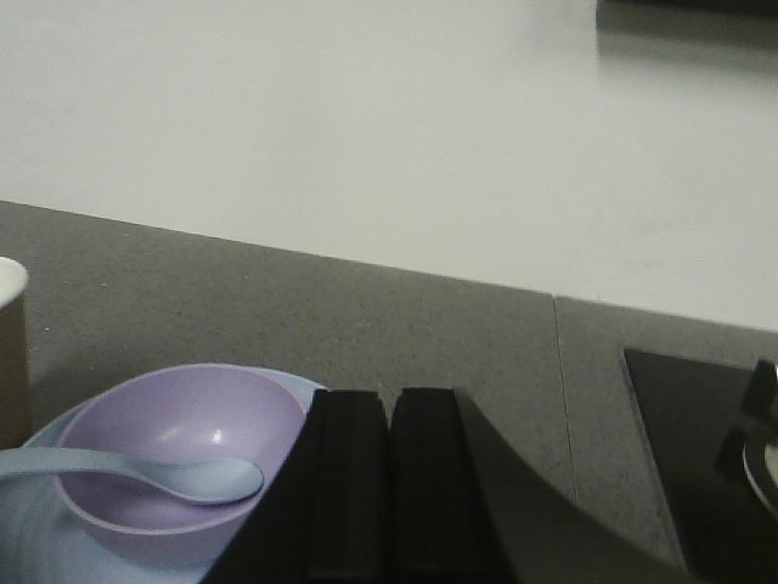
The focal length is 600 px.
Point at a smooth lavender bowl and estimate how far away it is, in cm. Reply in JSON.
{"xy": [187, 413], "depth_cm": 39.2}
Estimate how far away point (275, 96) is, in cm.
65.8
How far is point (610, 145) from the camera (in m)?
0.60
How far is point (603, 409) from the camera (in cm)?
49.7
